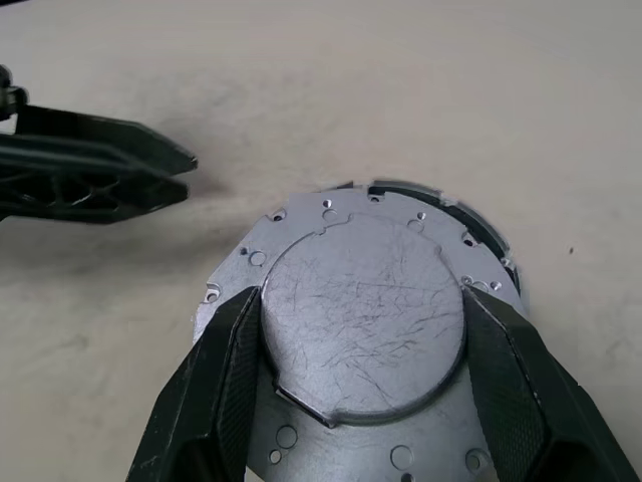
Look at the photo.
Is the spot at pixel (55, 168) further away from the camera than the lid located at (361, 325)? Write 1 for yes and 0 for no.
1
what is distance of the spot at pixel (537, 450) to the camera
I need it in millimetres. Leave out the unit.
62
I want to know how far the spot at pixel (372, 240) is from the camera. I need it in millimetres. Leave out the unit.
110
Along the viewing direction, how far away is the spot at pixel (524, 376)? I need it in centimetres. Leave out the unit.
6.8
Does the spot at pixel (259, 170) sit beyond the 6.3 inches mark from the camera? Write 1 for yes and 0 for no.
1
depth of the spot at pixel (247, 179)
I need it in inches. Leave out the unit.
8.1
